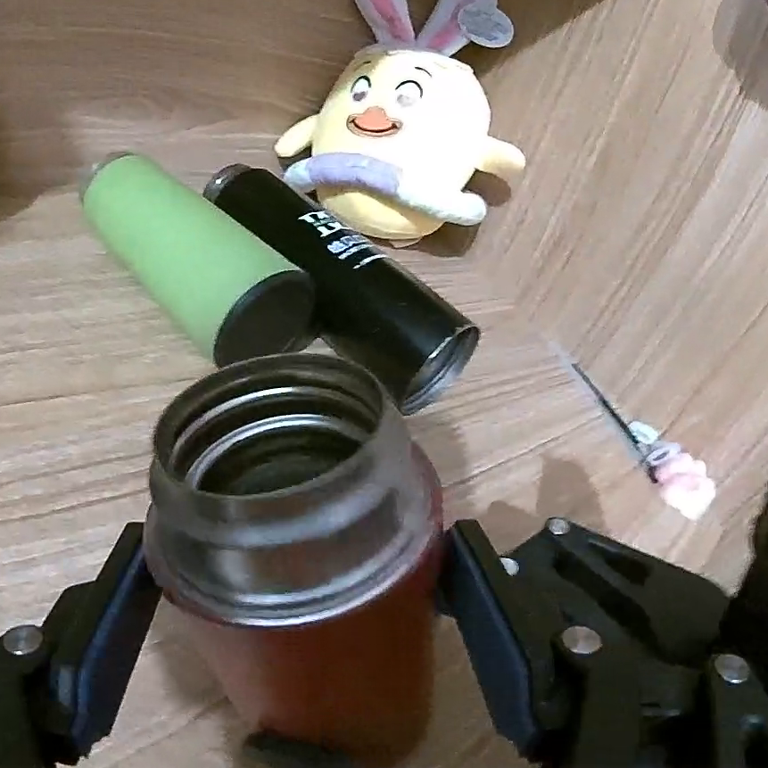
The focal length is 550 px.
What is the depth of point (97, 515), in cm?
20.8
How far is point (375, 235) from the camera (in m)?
0.456
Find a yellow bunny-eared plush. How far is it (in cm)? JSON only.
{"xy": [412, 108], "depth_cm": 38.7}
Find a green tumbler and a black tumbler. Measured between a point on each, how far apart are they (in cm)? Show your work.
Green tumbler: pixel (234, 293), depth ≈ 25.2 cm
Black tumbler: pixel (377, 313), depth ≈ 28.9 cm
Difference in the image plane ≈ 7.2 cm
Depth difference = 28.9 − 25.2 = 3.7 cm
Straight-line distance = √(difference in the image plane² + depth difference²) = √(7.2² + 3.7²) = 8.1 cm
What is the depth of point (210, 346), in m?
0.264
